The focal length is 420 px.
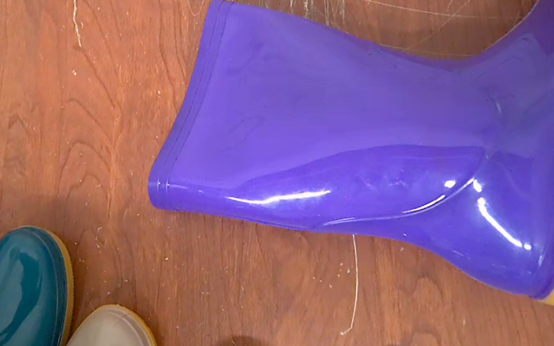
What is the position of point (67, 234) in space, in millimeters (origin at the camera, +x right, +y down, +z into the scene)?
(-181, 51, 339)

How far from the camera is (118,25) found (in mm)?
365

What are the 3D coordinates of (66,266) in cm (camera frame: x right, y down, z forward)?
(-16.8, 7.0, 31.3)

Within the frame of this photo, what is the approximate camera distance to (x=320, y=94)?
0.30 m

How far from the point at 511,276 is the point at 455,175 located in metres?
0.06

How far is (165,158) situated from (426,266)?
19.6 cm

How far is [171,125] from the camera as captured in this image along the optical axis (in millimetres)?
348

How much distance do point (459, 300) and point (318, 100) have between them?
156 millimetres

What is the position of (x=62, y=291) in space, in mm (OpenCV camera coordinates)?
(-167, 86, 307)

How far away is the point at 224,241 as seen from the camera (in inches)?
13.15

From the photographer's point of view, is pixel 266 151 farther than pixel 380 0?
No

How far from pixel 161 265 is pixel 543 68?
0.28m

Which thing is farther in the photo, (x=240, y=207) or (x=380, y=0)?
(x=380, y=0)

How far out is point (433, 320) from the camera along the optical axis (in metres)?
0.32

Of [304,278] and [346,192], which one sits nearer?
[346,192]

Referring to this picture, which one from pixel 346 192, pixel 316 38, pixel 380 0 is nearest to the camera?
pixel 346 192

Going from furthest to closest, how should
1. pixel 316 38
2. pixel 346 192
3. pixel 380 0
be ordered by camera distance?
pixel 380 0
pixel 316 38
pixel 346 192

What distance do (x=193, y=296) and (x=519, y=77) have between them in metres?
0.26

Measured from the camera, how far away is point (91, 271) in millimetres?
335

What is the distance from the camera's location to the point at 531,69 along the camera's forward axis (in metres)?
0.28

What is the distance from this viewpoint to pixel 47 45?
0.37 metres

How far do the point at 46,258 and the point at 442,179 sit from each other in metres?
0.27

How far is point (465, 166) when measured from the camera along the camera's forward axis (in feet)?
0.87
